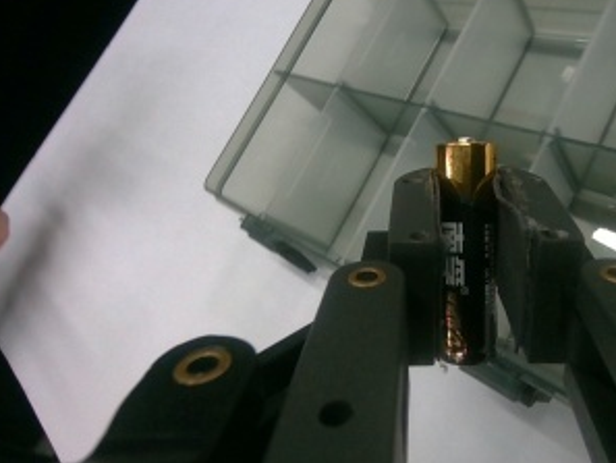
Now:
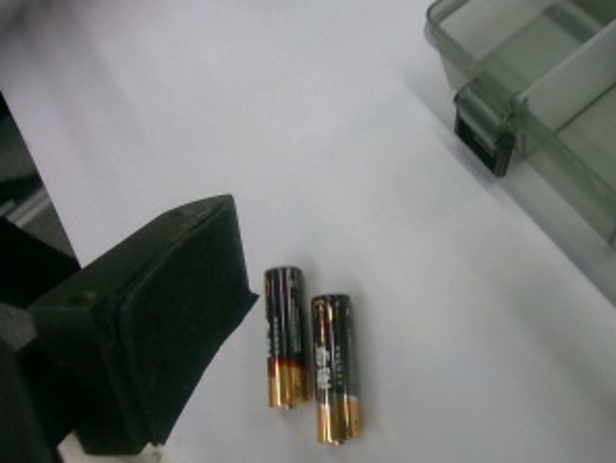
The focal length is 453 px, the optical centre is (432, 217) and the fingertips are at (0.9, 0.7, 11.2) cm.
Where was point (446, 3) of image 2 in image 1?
[217, 176]
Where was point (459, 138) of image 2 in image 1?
[278, 256]
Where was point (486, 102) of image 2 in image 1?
[255, 230]
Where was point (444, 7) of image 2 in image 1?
[219, 179]
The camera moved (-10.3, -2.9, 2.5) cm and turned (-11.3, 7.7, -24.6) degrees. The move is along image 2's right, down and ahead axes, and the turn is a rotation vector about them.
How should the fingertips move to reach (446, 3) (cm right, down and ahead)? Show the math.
Same point in image 1: (217, 176)
Lens distortion: small
With the camera's turn undone = (217, 176) rotated by (11.3, -7.7, 24.6) degrees = (186, -35)
Disparity in x = 186 - 446 = -260 px
Pixels from centre = 186 - 432 = -246 px
Depth = (focal length * move right - pixels from centre * move ahead) / disparity = (453 * (-10.3) - (-246) * 2.5) / (-260) = (-4665.9 - (-615)) / (-260) = -4050.9 / (-260) = 15.6 cm
Right of the camera = (x - centre x) * depth / focal length = (446 - 432) * 15.6 / 453 = 0.5 cm
Down from the camera = (y - centre y) * depth / focal length = (3 - 217) * 15.6 / 453 = -7.4 cm
Offset = (right, down, depth) - fingertips = (0.5, -7.4, 15.6) - (0.9, 0.7, 11.2) = (-0.4, -8.1, 4.4) cm
Between the fingers? no
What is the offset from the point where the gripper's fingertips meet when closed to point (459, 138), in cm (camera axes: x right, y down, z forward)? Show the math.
Same point in image 1: (278, 256)
Lens distortion: small
With the camera's turn undone = (278, 256) rotated by (11.3, -7.7, 24.6) degrees = (222, 82)
Disparity in x = 222 - 459 = -237 px
Pixels from centre = 222 - 432 = -210 px
Depth = (focal length * move right - pixels from centre * move ahead) / disparity = (453 * (-10.3) - (-210) * 2.5) / (-237) = (-4665.9 - (-525)) / (-237) = -4140.9 / (-237) = 17.5 cm
Right of the camera = (x - centre x) * depth / focal length = (459 - 432) * 17.5 / 453 = 1.0 cm
Down from the camera = (y - centre y) * depth / focal length = (138 - 217) * 17.5 / 453 = -3.1 cm
Offset = (right, down, depth) - fingertips = (1.0, -3.1, 17.5) - (0.9, 0.7, 11.2) = (0.1, -3.8, 6.3) cm
Between the fingers? no
